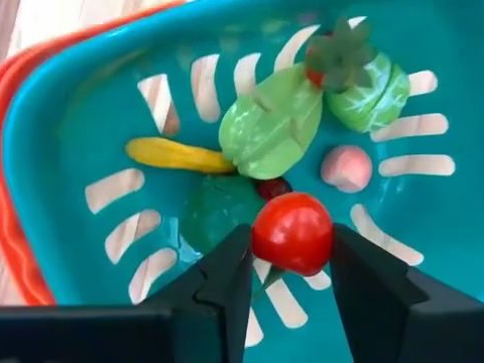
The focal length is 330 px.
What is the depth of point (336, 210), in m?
0.239
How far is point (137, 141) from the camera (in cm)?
18.8
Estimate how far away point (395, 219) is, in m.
0.234
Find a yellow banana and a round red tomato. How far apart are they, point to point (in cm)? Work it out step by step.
Yellow banana: at (180, 156), depth: about 19.5 cm
Round red tomato: at (292, 234), depth: about 9.5 cm
Gap in the image plane: about 6.6 cm
Depth gap = 19.5 - 9.5 = 10.0 cm
Straight-line distance = sqrt(gap in the image plane^2 + depth gap^2) = sqrt(6.6^2 + 10.0^2) = 12.0 cm
